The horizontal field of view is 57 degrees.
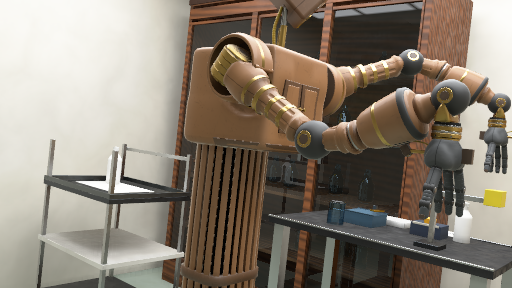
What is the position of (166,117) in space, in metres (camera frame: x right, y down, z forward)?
(-0.759, -0.225, 3.961)

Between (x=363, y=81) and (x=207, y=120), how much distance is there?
60.2 cm

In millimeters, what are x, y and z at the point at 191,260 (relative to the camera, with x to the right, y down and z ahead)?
(-222, 400, 1605)

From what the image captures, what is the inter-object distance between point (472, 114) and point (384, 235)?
1.406 metres

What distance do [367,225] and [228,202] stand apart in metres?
0.911

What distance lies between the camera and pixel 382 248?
1.873 metres

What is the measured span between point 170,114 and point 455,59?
2.278 m

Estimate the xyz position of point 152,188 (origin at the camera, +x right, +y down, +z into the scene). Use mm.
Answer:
(-620, 266, 2795)

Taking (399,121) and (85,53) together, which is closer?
(399,121)

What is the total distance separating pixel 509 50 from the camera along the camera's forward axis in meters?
2.907

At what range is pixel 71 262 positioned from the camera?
342.6 cm

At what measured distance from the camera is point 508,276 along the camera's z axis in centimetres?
204.1

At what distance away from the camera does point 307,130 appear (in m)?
1.141

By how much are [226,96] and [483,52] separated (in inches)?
90.70

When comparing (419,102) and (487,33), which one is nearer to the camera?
(419,102)

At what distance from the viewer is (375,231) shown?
7.018 feet

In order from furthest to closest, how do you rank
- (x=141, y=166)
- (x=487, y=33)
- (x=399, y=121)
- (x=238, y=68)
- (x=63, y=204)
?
(x=141, y=166) → (x=63, y=204) → (x=487, y=33) → (x=238, y=68) → (x=399, y=121)

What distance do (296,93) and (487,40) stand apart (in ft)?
6.874

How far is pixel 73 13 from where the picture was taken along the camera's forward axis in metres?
3.260

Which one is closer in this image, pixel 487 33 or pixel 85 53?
pixel 487 33

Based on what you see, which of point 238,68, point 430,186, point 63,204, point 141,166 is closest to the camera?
point 430,186

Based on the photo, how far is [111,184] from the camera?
7.399 ft

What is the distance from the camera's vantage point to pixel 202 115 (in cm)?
155.1
